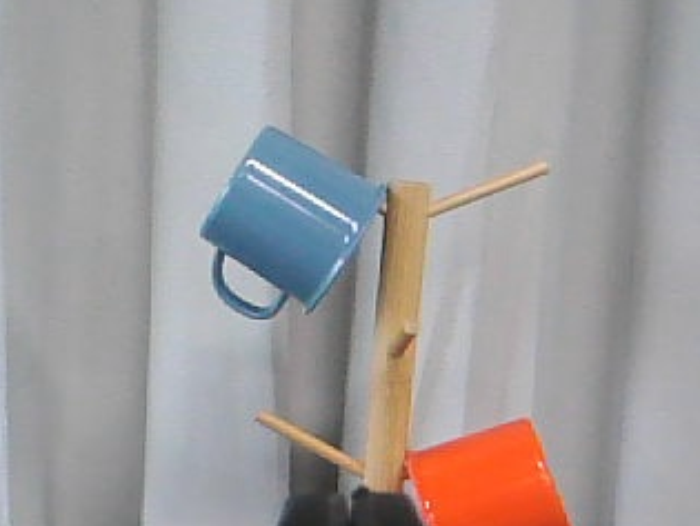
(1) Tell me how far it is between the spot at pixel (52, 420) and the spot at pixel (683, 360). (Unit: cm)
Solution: 41.6 centimetres
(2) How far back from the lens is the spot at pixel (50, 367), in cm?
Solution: 73.3 centimetres
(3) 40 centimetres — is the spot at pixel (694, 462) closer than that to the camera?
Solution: no
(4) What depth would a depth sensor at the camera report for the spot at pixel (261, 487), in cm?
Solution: 72.0 centimetres
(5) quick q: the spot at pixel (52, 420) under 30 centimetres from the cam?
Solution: no
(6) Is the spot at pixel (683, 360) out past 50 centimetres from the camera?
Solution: yes
